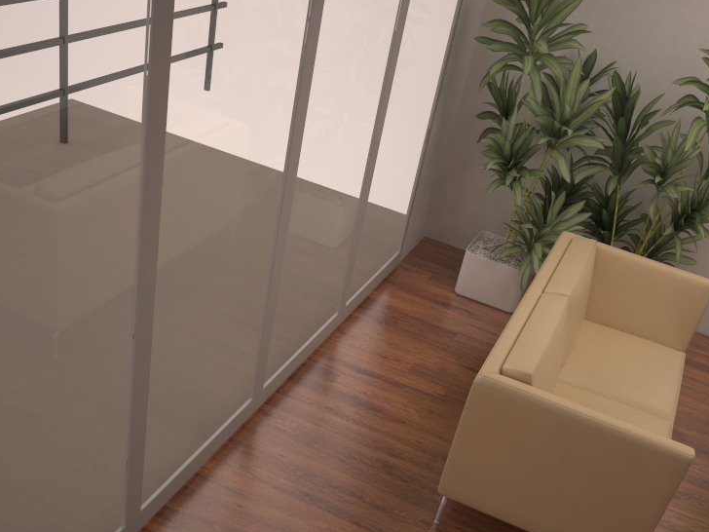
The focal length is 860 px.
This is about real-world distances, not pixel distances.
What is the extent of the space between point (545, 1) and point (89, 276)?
3.34m

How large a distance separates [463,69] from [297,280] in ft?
7.63

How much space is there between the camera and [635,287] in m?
4.71

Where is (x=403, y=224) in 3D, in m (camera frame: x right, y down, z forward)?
(0.32, -0.26, 5.66)

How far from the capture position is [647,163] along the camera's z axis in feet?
15.8

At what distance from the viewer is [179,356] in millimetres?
3161

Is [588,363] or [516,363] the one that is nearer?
[516,363]

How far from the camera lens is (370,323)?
5.13 m

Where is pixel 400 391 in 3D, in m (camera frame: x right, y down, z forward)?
(0.25, 0.67, 4.56)

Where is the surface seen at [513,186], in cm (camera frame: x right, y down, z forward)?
(95, -46, 521)

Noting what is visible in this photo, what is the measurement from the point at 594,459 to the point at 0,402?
2167 millimetres

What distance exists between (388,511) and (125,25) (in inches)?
91.9

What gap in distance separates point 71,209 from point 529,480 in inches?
82.9

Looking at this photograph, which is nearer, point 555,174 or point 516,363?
point 516,363

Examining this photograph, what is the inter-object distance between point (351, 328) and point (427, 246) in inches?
56.4

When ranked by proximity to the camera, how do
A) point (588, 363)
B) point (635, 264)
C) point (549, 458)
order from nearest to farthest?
point (549, 458) < point (588, 363) < point (635, 264)

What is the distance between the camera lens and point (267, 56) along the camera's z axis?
10.0 ft

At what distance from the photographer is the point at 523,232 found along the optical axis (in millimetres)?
5545

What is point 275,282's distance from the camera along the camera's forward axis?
12.5 feet

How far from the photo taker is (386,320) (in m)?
5.21

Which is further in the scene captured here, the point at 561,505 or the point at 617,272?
the point at 617,272

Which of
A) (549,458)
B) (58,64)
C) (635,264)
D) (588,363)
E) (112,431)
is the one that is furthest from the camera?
(635,264)

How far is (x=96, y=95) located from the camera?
223 cm
